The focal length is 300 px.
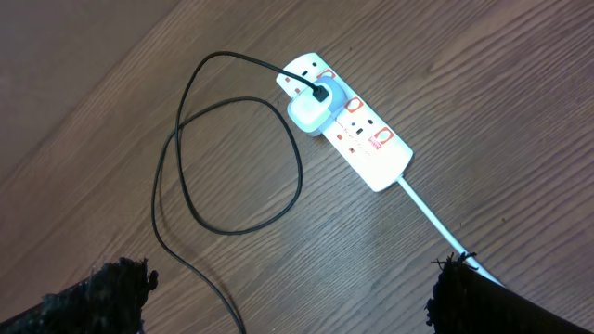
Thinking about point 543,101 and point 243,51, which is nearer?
point 543,101

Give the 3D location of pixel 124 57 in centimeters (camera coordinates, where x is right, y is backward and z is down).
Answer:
(-30.4, -53.7, -19.3)

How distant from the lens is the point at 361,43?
405mm

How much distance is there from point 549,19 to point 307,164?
325 millimetres

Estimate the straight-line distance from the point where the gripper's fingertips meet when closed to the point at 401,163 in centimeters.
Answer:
28.0

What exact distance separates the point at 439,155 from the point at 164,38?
1.548 feet

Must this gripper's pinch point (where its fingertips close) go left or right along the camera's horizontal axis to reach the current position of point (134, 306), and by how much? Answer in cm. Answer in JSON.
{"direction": "left", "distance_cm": 4.7}

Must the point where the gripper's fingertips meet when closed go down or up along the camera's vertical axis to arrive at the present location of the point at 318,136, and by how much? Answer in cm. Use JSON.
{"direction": "up", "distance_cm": 7.3}

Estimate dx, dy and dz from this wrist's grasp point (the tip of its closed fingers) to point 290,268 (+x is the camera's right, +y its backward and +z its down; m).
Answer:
(-0.004, -0.300, 0.100)

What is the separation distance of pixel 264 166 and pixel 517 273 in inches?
12.59

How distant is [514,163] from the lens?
0.332 meters

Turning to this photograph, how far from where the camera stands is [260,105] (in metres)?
0.440

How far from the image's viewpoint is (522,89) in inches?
13.35

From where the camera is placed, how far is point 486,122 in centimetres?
34.6

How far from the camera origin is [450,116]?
35.9 cm

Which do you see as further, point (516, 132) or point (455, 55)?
point (455, 55)

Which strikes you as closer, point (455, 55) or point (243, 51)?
point (455, 55)

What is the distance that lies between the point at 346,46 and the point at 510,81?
0.201 metres

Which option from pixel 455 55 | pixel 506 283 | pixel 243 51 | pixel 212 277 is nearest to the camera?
pixel 506 283

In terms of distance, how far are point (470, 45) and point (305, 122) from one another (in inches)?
8.69

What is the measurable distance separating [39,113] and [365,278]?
2.002 feet

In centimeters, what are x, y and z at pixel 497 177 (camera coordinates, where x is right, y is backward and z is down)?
(22.9, -33.5, 1.4)

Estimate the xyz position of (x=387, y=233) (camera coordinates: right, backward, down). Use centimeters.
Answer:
(11.3, -36.4, 8.2)

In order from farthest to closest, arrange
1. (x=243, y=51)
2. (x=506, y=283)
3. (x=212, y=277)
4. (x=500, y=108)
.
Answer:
(x=243, y=51) → (x=212, y=277) → (x=500, y=108) → (x=506, y=283)

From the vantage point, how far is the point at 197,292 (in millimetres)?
431

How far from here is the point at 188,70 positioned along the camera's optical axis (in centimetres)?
48.9

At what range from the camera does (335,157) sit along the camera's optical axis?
39.5 centimetres
